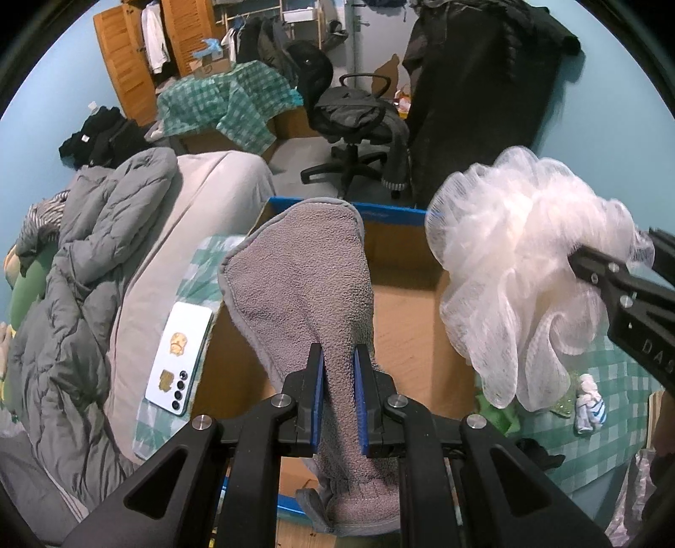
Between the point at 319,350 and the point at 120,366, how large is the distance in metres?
0.768

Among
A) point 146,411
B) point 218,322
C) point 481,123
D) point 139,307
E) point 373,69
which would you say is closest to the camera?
point 218,322

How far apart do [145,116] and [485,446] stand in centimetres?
255.6

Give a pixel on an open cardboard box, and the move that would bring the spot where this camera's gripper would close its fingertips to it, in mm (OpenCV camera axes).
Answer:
(405, 270), offset (97, -54, 216)

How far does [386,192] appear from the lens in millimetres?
1413

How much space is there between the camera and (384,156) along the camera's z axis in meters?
1.450

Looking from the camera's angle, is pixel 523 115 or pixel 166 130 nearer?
pixel 523 115

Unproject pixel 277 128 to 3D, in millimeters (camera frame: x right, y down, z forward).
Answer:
(-446, -1202, 1706)

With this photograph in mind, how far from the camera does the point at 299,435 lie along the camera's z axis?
64mm

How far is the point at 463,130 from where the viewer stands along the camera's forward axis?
30.61 inches

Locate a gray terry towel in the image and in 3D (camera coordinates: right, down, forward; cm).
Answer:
(304,270), at (-1.5, -0.7, 12.8)

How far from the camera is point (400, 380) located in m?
0.276

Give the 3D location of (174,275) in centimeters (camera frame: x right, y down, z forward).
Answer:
(-47.9, -2.6, 66.9)

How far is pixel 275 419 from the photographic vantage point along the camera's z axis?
68 mm

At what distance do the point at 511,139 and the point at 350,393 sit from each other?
112.7 centimetres

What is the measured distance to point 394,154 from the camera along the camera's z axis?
3.584ft

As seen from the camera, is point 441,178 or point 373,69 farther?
point 373,69

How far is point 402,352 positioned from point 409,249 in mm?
126

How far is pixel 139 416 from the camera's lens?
248 mm
